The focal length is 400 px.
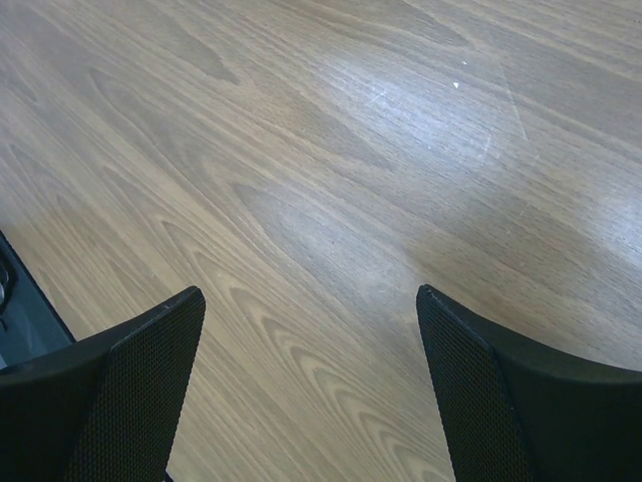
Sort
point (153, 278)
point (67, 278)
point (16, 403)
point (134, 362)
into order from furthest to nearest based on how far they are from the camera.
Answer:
point (67, 278) → point (153, 278) → point (134, 362) → point (16, 403)

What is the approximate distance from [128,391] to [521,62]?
210mm

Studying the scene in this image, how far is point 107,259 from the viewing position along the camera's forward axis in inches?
14.64

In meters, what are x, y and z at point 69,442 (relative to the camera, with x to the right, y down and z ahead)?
(-0.047, 0.037, 0.072)

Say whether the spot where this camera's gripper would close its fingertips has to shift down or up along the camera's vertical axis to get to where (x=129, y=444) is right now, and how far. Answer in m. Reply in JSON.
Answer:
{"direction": "down", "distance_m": 0.029}

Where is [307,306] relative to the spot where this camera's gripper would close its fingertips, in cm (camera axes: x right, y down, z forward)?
(-0.5, 2.2, 10.9)

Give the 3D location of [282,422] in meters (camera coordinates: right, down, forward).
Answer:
(-0.029, 0.125, 0.274)

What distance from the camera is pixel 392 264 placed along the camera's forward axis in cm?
22.7

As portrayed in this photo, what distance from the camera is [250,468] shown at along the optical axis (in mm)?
292

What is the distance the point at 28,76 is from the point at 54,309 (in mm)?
260

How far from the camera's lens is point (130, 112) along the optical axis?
343 millimetres

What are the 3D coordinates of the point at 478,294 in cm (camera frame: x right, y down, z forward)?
(8.1, 2.7, 20.4)

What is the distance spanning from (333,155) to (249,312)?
0.417 feet

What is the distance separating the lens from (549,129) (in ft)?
0.60

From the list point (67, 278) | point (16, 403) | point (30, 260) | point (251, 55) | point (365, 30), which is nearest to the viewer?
point (16, 403)

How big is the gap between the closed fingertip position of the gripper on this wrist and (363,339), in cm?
10.2

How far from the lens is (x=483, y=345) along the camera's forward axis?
0.09 metres

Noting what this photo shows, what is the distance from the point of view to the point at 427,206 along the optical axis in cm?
21.5

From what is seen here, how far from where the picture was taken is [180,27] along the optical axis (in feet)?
1.00

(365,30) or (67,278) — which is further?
(67,278)

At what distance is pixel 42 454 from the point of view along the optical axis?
66 mm

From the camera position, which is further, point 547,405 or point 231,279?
point 231,279

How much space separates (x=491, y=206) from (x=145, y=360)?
17.0cm

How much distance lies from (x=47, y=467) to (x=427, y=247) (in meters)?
0.18

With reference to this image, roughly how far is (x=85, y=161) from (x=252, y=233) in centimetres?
22.2

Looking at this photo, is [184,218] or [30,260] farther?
[30,260]

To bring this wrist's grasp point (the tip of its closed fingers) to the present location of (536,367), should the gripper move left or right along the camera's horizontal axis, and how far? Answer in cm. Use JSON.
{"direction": "right", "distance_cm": 4.6}
